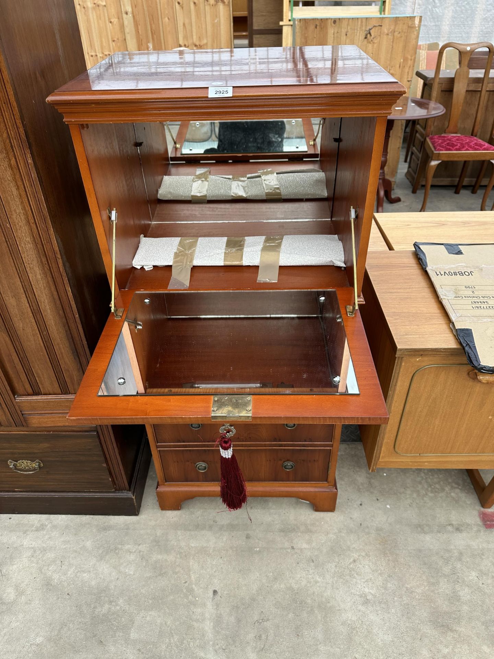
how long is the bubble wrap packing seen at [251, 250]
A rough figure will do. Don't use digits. sixteen inches
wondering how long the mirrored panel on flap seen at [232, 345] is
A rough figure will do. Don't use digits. seventeen inches
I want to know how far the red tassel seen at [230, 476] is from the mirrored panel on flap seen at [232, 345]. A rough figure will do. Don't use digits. ten inches
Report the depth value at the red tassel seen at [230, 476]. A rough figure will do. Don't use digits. forty-four inches
